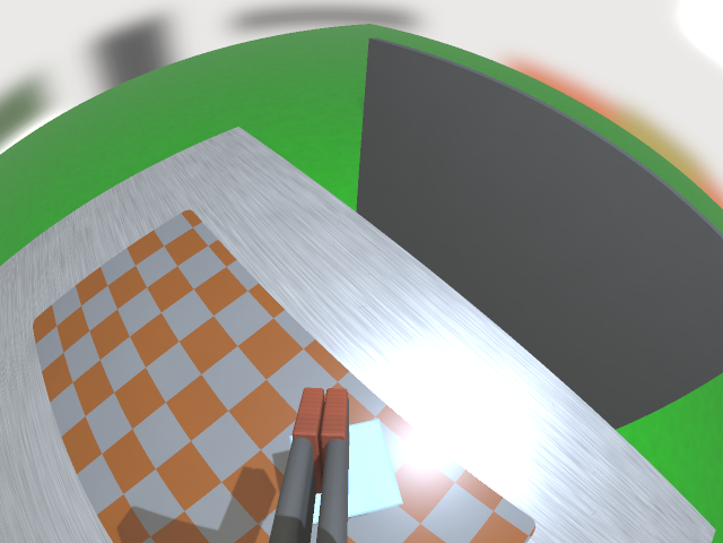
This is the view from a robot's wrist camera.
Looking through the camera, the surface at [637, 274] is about 16.1 inches away.
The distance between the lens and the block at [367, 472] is 6.4 inches.
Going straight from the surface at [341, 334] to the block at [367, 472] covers 5.2 inches.
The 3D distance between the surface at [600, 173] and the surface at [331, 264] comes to 16.7 inches.
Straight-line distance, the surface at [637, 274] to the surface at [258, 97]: 100.0 inches.
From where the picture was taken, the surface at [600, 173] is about 15.4 inches away.
